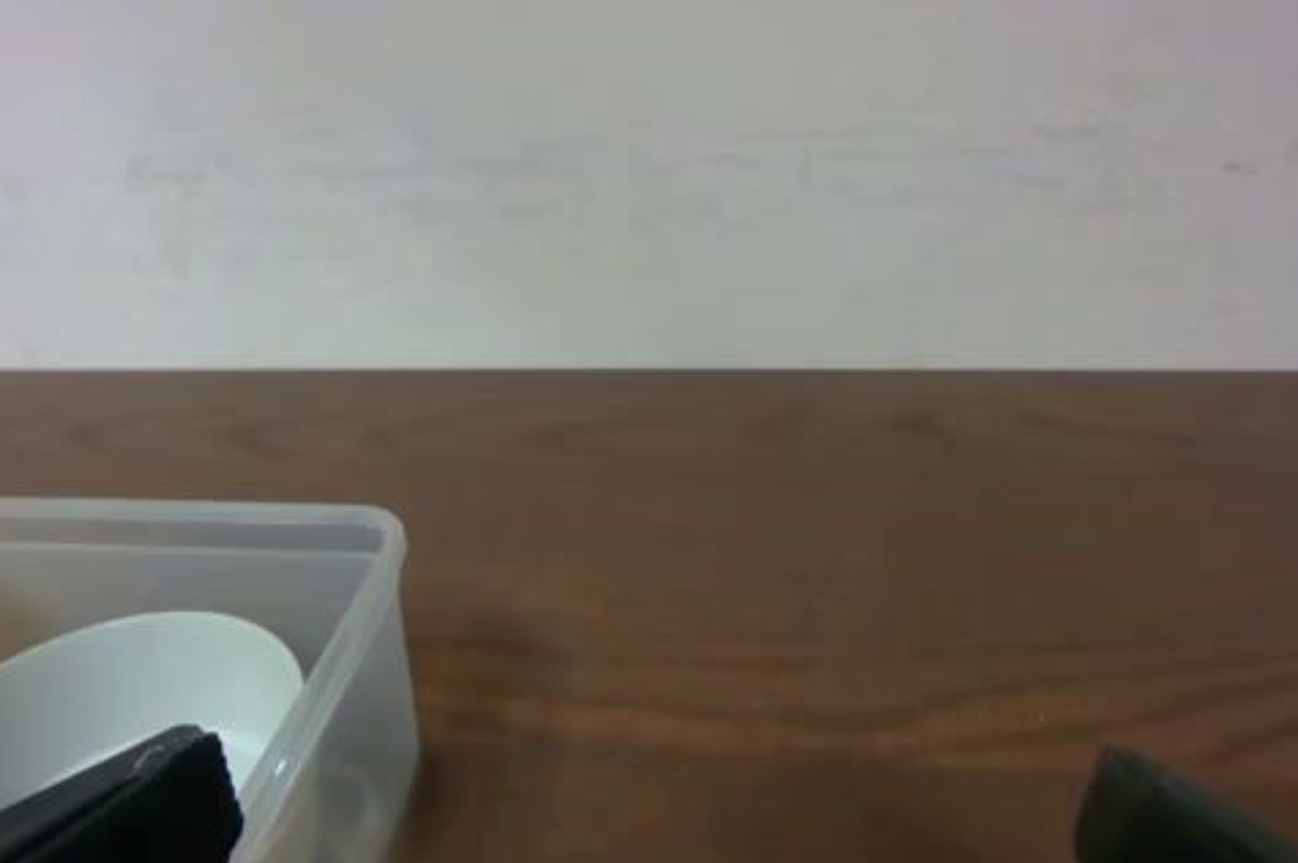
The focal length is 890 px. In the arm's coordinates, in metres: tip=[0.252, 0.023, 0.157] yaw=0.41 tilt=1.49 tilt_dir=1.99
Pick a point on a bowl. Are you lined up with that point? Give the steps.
Bowl: pixel (64, 716)
Spot straight below the gripper: below the picture
Gap right in the picture ~ -0.202 m
Gap up in the picture ~ 0.149 m
Picture right, in the arm's axes = (cos(yaw), sin(yaw)) = (cos(0.41), sin(0.41)) = (0.917, 0.399)
Picture up, in the arm's axes = (-sin(yaw), cos(yaw)) = (-0.399, 0.917)
Move = gap right * picture right + gap up * picture up = -0.202 * (0.917, 0.399) + 0.149 * (-0.399, 0.917) = (-0.245, 0.056) m
Target = tip + move = (0.252, 0.023) + (-0.245, 0.056) = (0.007, 0.079) m
Length of the move = sqrt((-0.245)**2 + 0.056**2) = 0.251 m
Lined up (within 0.02 m)? 0.251 >= 0.02, so no
